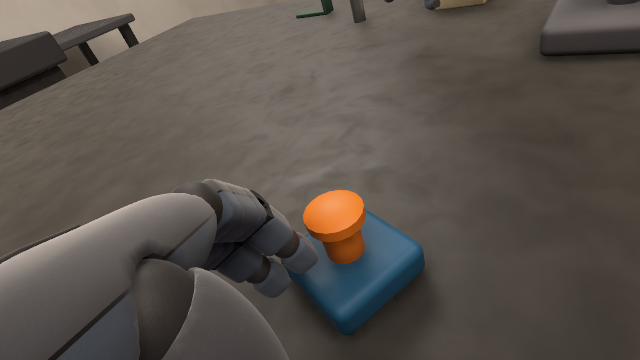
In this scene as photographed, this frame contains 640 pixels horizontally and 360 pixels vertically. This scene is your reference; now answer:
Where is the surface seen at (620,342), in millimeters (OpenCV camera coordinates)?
(124, 67, 147)

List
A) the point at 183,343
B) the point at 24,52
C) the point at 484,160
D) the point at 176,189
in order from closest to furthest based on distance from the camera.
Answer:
the point at 183,343
the point at 176,189
the point at 484,160
the point at 24,52

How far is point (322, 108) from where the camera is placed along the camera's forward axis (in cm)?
39.9

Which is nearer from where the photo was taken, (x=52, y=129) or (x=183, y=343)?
(x=183, y=343)

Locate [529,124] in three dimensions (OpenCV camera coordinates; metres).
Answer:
(0.163, -0.043, 0.276)

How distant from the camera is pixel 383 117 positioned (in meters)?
0.35

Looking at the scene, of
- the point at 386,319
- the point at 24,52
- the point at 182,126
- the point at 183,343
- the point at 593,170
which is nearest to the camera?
the point at 183,343

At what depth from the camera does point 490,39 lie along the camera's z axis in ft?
1.39

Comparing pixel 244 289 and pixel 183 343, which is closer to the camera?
pixel 183 343

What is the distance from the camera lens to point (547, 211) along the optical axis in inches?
8.19

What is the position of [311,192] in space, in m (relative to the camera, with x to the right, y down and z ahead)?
(-0.007, 0.010, 0.284)

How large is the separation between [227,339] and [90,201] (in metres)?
0.38

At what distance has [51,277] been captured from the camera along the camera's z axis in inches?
2.08

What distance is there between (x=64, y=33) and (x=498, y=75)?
3.71 metres

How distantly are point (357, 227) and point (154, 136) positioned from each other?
1.282 feet

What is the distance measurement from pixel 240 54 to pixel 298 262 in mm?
605

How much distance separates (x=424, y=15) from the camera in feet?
1.85

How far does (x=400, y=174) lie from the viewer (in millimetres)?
271

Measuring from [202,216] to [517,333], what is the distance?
0.490 feet

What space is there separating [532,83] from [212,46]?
27.30 inches

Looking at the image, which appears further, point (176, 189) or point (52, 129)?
point (52, 129)

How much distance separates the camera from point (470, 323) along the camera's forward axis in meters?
0.17

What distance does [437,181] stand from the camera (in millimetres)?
254
